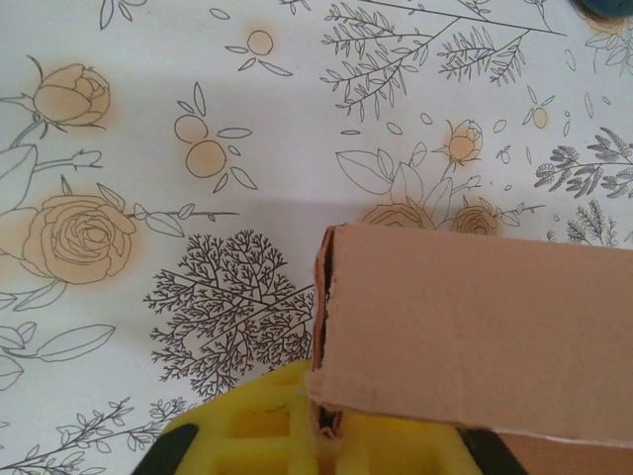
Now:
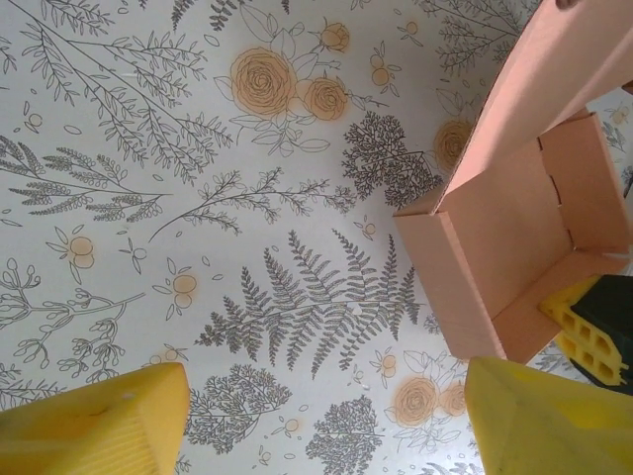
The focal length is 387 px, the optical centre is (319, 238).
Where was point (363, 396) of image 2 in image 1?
out of view
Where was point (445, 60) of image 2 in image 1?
[345, 94]
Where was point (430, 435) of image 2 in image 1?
out of view
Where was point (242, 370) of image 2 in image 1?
out of view
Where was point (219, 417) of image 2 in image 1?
out of view
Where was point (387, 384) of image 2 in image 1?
out of view
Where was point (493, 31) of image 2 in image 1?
[431, 18]
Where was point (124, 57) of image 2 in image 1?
out of view
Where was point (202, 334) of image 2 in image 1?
out of view
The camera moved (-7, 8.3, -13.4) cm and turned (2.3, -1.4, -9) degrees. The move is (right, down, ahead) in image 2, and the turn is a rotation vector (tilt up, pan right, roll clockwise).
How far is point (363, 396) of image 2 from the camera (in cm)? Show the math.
Same point in image 1: out of view, so can't triangulate
Depth ≈ 27.9 cm
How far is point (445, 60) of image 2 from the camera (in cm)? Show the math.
Same point in image 1: (345, 94)
Lens distortion: small
Corrected for the turn = (345, 94) rotated by (-2.3, 1.4, 9) degrees = (375, 117)
Parallax in x = 375 - 445 = -70 px
Pixels from centre = 375 - 319 = 56 px
Depth = (focal length × move right - pixels from centre × move ahead) / parallax = (387 × (-7) - 56 × (-13.4)) / (-70) = (-2709 - (-750.4)) / (-70) = -1958.6 / (-70) = 28.0 cm
